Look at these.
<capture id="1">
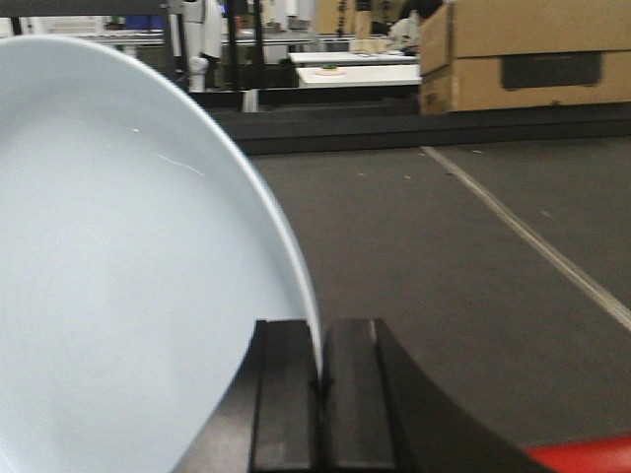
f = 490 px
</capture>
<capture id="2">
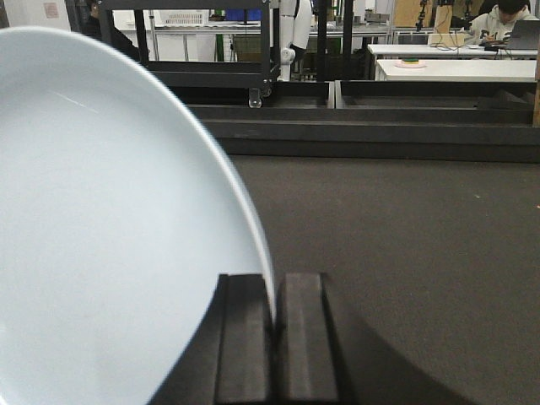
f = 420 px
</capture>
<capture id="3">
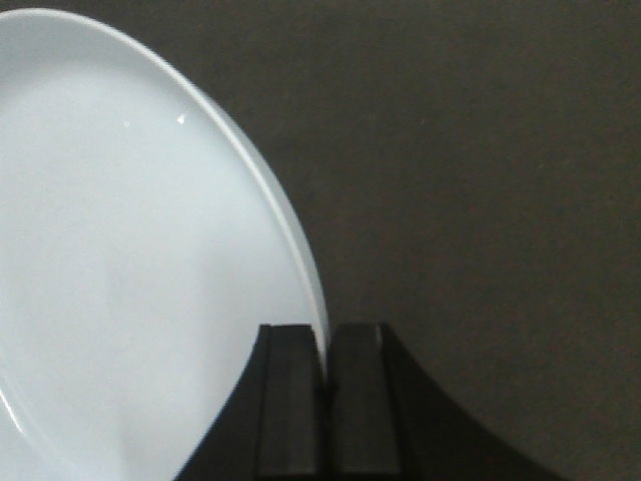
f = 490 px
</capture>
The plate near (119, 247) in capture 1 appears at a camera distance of 162 millimetres.
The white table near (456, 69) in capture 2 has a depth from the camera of 2103 millimetres.
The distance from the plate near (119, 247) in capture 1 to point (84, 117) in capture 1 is 43 millimetres.
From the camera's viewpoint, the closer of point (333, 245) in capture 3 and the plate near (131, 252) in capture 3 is the plate near (131, 252) in capture 3.
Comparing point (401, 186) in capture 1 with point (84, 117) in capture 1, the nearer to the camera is point (84, 117) in capture 1.
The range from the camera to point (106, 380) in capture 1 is 162 millimetres.
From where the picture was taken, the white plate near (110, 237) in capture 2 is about 150 millimetres away.
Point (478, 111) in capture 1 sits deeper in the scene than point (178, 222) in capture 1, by 1045 millimetres.
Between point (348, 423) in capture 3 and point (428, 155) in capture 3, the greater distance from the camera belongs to point (428, 155) in capture 3.
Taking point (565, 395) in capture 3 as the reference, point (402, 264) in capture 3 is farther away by 66 millimetres.
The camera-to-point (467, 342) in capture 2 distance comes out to 462 millimetres.
